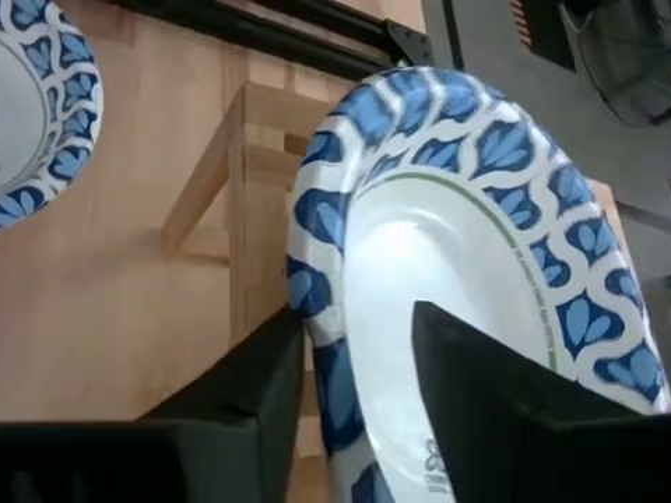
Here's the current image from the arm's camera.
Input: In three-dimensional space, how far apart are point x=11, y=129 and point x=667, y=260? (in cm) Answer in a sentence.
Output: In the real scene, point x=11, y=129 and point x=667, y=260 are separated by 290.0 centimeters, point to point.
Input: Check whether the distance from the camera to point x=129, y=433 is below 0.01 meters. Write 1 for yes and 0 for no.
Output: 0
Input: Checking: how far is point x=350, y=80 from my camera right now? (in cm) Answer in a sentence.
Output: The distance between the lens and point x=350, y=80 is 45.0 centimeters.
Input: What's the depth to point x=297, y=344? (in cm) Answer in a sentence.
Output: Measured from the camera, point x=297, y=344 is 8.4 centimeters away.
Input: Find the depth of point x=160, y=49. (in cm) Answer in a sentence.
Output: In camera coordinates, point x=160, y=49 has a depth of 35.1 centimeters.
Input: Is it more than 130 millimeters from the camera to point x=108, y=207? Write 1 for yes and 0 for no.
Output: 1
